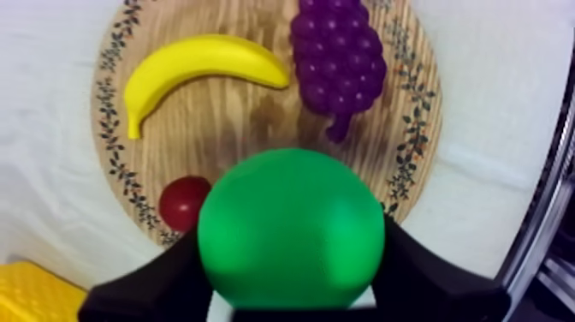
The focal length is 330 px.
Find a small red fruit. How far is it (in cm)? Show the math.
Location: (184, 203)
Endpoints: (170, 228), (192, 176)
Size in the image = sqrt((192 - 170)**2 + (228 - 176)**2) = 56 px
True size ~ 4.9 cm
Depth = focal length * true size / size in the image = 330 * 4.9 / 56 = 28.9 cm
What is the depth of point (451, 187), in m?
0.287
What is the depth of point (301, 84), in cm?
24.8
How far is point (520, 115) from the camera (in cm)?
26.3
